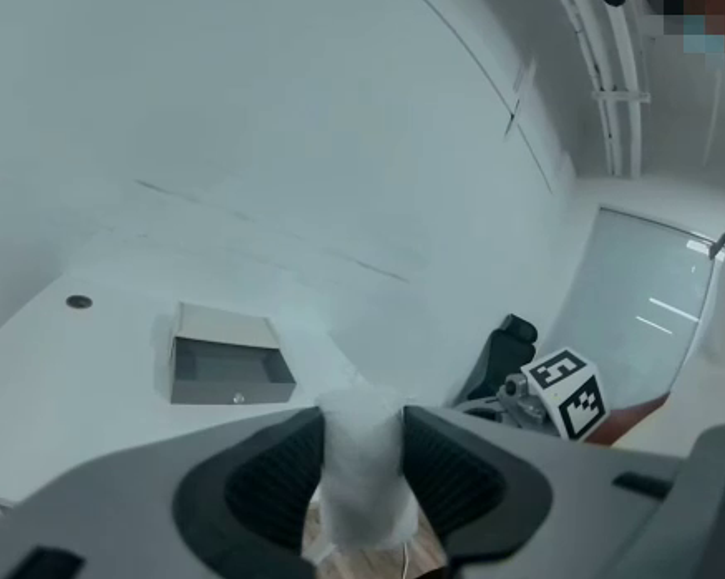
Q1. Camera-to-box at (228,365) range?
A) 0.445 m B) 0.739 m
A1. A)

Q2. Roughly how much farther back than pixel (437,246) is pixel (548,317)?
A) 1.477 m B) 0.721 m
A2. B)

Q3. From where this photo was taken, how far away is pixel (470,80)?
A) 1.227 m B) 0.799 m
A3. B)

